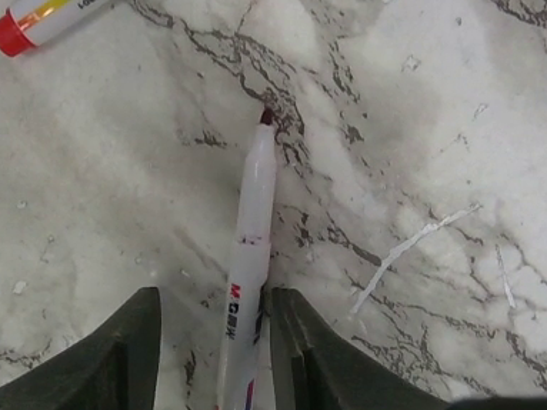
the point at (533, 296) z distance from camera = 15.1 centimetres
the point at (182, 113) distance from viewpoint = 14.1 centimetres
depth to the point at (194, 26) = 13.7 centimetres
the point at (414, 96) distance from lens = 14.1 centimetres
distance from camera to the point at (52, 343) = 15.4 centimetres
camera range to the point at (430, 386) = 15.6 centimetres
